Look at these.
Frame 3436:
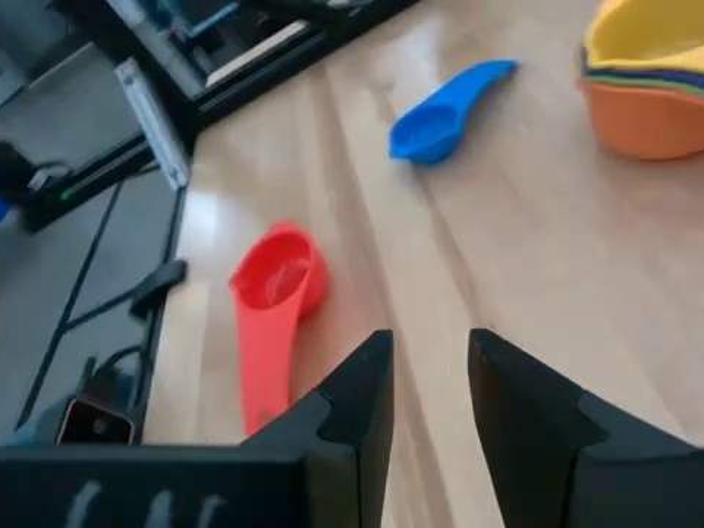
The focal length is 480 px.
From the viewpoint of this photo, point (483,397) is 3.6 in away.
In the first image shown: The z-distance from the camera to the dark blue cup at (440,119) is 13.2 in.
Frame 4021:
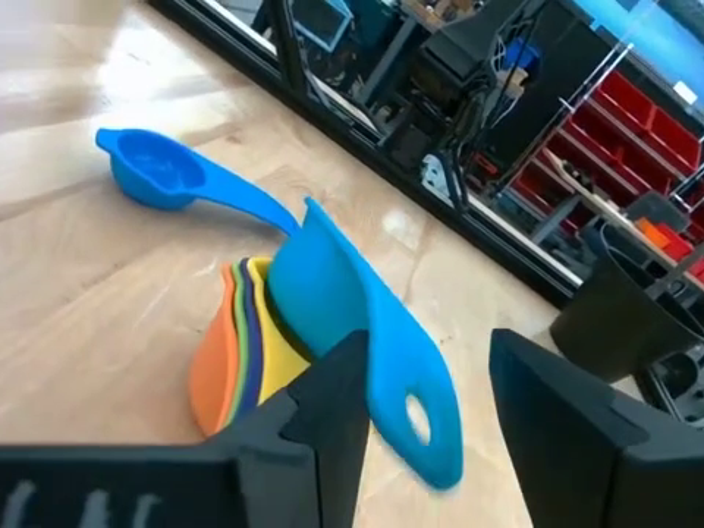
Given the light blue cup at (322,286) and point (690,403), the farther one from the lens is point (690,403).
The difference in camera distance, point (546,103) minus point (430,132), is 114.9 in.
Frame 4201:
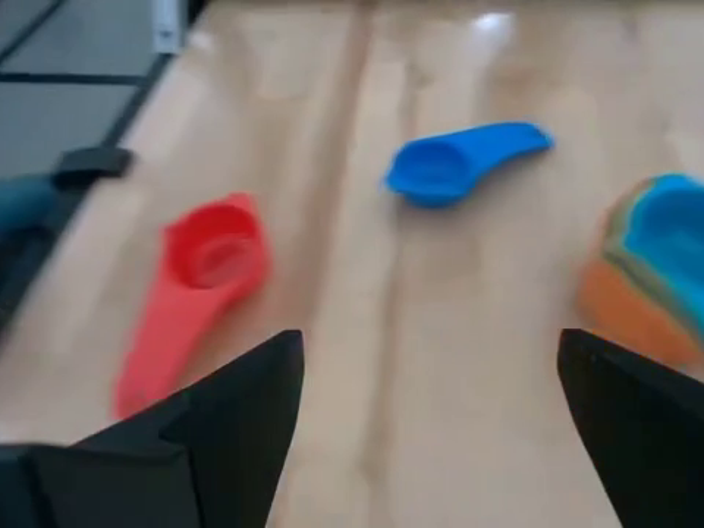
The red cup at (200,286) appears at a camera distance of 10.9 in.
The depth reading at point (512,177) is 12.4 in.
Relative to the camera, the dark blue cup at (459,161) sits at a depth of 12.1 in.
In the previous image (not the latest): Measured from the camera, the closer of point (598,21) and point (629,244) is point (629,244).
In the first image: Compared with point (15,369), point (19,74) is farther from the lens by 105.3 in.
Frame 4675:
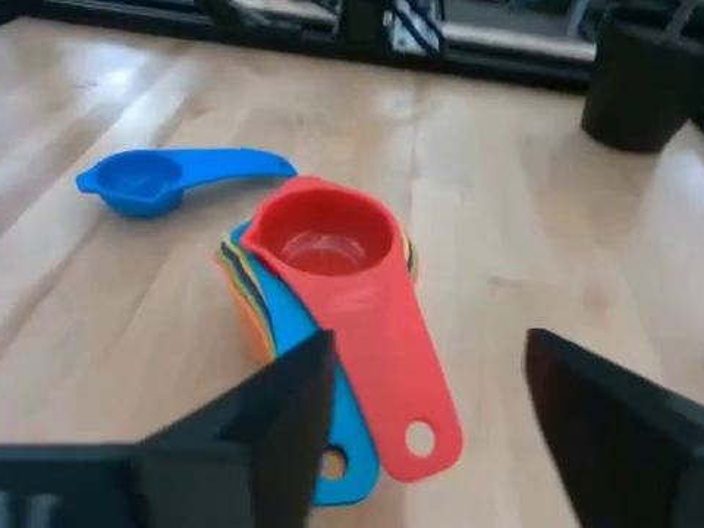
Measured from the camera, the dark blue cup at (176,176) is 11.8 in away.
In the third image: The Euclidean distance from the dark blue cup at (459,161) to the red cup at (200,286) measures 7.0 in.
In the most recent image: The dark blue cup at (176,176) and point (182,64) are 8.4 in apart.
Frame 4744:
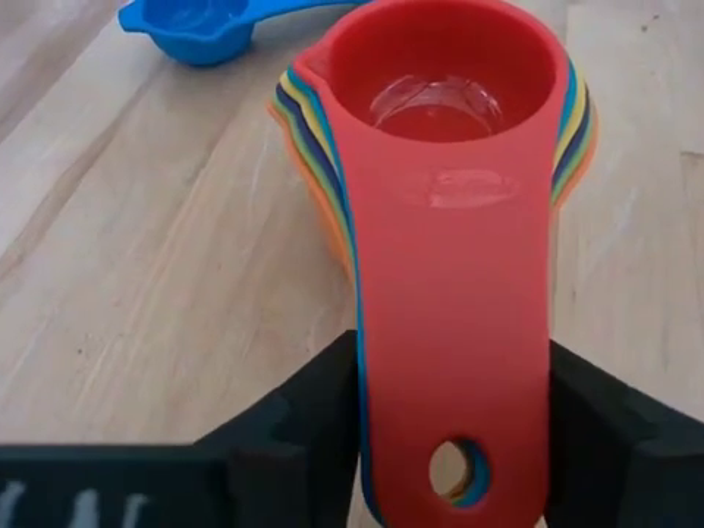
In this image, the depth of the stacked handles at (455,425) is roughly 3.0 in.
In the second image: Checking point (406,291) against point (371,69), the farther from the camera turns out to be point (371,69).
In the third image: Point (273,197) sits 12.9 in from the camera.
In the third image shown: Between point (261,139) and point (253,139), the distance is 0.3 in.
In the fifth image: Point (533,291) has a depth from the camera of 3.1 in.
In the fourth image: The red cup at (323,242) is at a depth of 8.2 in.
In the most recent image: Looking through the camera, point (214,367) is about 5.8 in away.
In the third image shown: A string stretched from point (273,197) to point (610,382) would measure 10.8 in.
